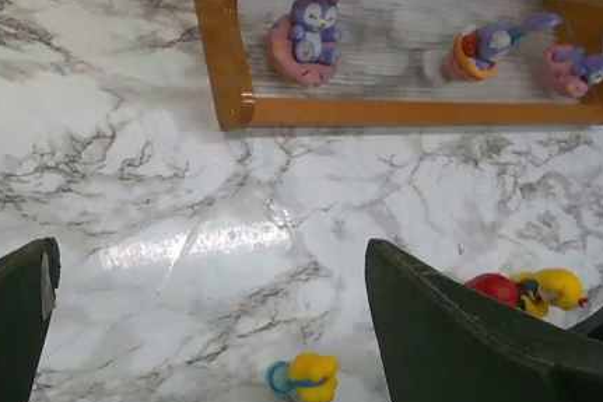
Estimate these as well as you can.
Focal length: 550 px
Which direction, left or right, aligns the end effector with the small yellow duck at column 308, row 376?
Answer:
right
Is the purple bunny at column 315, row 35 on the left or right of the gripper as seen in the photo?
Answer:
right
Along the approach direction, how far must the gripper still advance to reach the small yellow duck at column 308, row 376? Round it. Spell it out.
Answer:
four centimetres
